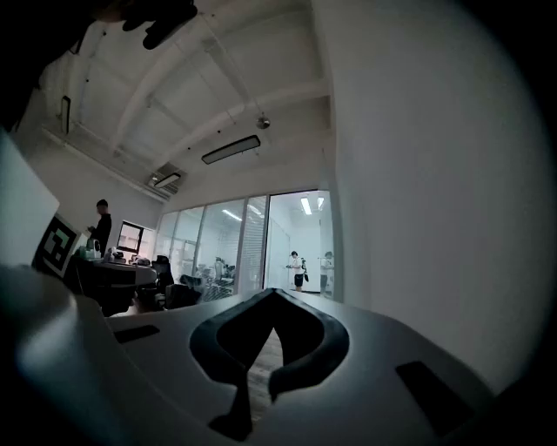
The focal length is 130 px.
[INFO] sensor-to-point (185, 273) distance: 2.5m
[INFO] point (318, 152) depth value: 2.2m
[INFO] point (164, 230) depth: 3.4m
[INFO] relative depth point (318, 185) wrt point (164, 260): -0.3m
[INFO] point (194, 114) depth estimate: 1.9m
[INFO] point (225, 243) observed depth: 2.4m
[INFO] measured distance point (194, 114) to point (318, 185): 2.8m
